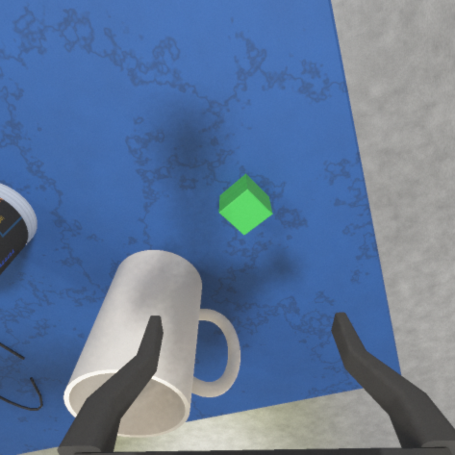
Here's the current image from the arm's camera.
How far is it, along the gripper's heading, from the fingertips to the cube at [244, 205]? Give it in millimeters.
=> approx. 107 mm
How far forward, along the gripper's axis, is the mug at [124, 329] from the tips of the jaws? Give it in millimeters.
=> approx. 51 mm
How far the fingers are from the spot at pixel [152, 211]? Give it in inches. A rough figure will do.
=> approx. 6 in
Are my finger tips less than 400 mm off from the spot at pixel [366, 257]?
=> yes
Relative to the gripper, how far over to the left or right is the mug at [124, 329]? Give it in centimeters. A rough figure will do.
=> left 7 cm
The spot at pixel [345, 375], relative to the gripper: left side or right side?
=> right
